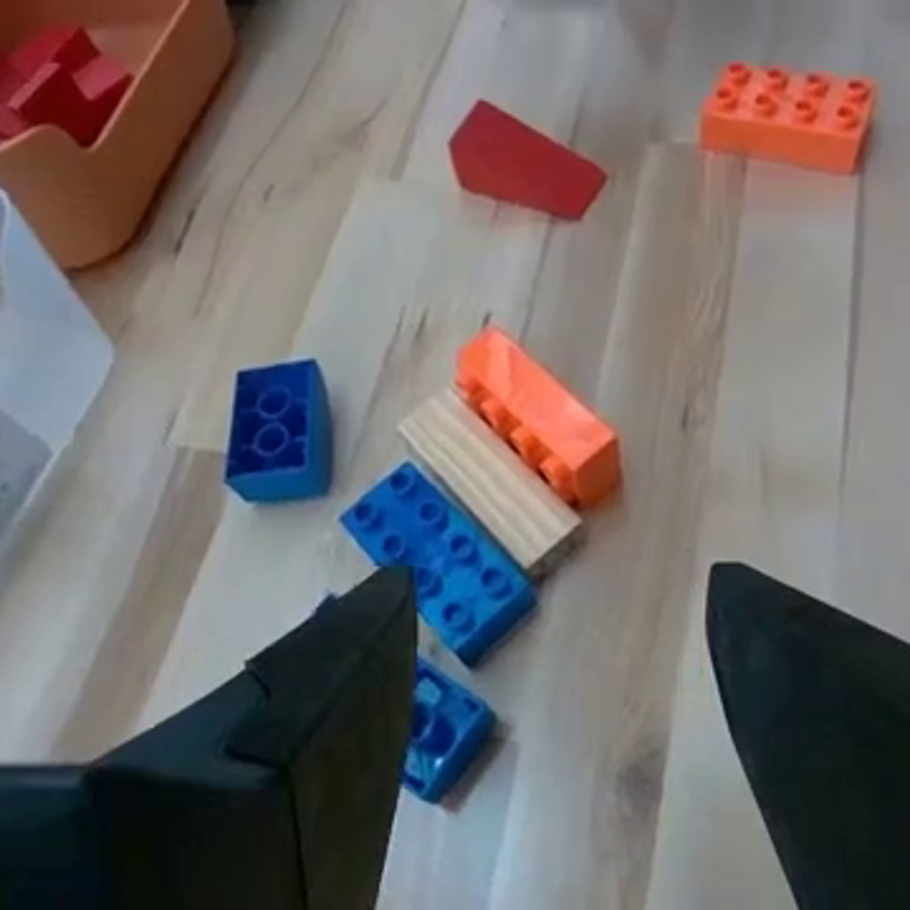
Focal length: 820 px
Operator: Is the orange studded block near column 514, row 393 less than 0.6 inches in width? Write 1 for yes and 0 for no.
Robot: 0
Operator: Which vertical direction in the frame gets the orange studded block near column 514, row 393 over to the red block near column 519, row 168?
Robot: up
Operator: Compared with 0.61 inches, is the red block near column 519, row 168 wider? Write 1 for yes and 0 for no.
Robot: 1
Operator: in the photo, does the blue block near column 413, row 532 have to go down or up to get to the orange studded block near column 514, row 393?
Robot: up
